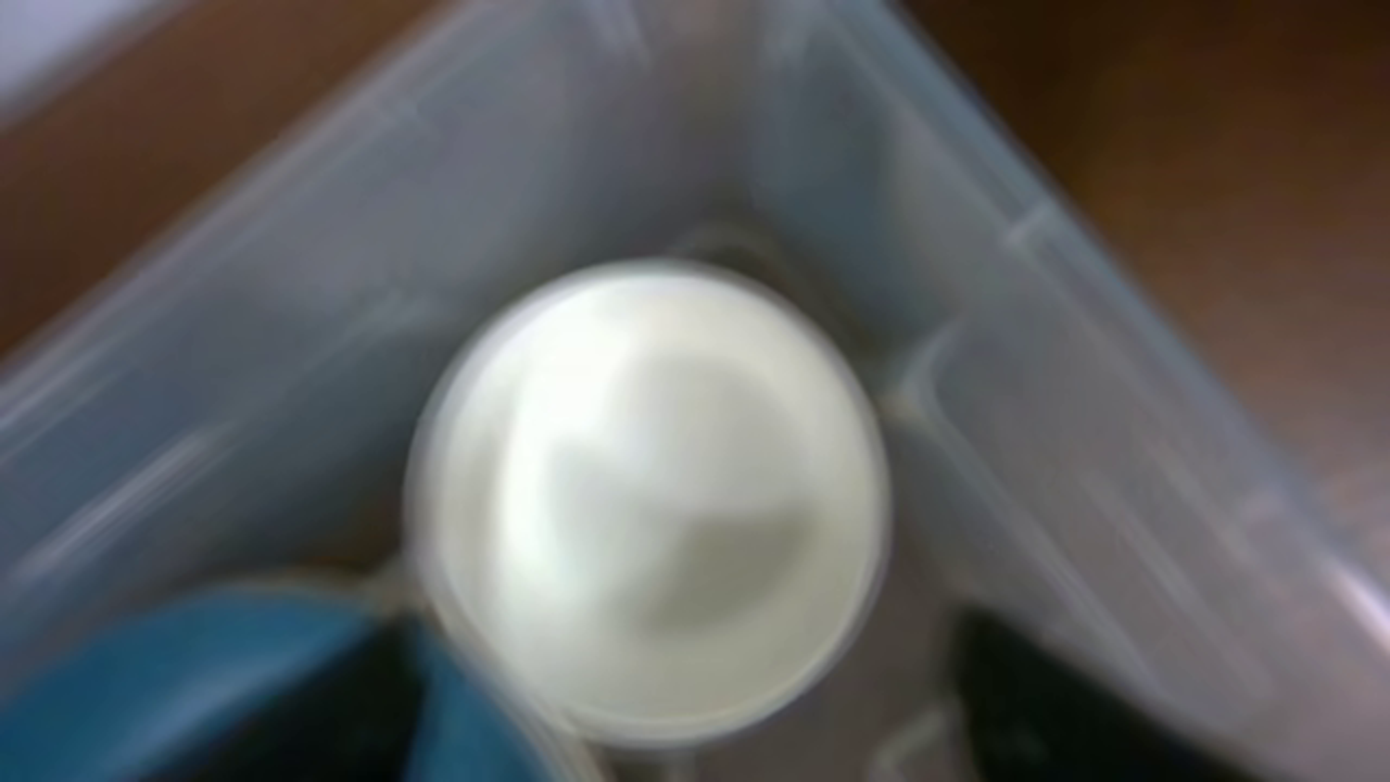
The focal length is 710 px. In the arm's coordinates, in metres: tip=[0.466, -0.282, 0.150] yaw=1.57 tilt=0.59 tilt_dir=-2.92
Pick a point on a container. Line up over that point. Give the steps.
Container: pixel (572, 133)
Spot straight below the gripper: (752, 552)
Gap right in the image: about -0.068 m
Gap up in the image: about 0.148 m
Image right, in the arm's axes = (cos(yaw), sin(yaw)) = (cos(1.57), sin(1.57)) = (0.001, 1.000)
Image up, in the arm's axes = (-sin(yaw), cos(yaw)) = (-1.000, 0.001)
Move = gap right * image right + gap up * image up = -0.068 * (0.001, 1.000) + 0.148 * (-1.000, 0.001) = (-0.148, -0.068) m
Target = tip + move = (0.466, -0.282) + (-0.148, -0.068) = (0.318, -0.350) m
Length of the move = sqrt((-0.148)^2 + (-0.068)^2) = 0.163 m
Lined up before the move (within 0.02 m)? 0.163 >= 0.02, so no
